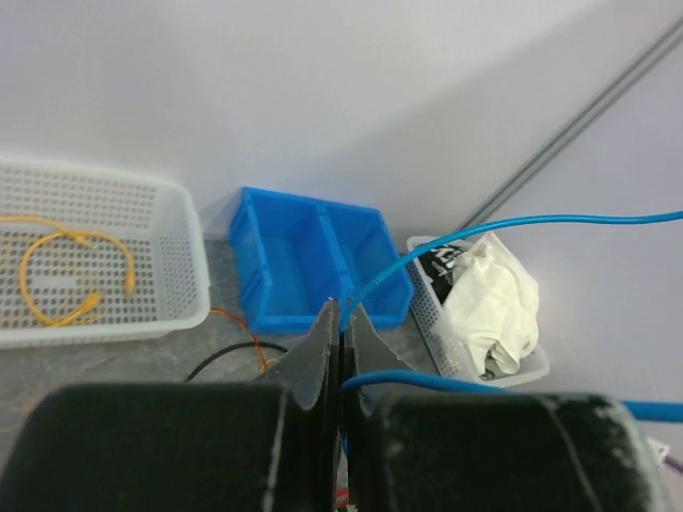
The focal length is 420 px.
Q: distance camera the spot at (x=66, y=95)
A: about 50.5 cm
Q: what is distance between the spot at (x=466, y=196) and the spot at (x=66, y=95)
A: about 77.6 cm
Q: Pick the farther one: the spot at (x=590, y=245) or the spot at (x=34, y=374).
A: the spot at (x=590, y=245)
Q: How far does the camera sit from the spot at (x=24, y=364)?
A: about 50.0 cm
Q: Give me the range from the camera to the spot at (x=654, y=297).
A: about 74.0 cm
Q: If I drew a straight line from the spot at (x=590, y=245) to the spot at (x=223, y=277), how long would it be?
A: about 71.3 cm
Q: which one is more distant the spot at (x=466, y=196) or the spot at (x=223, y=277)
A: the spot at (x=466, y=196)
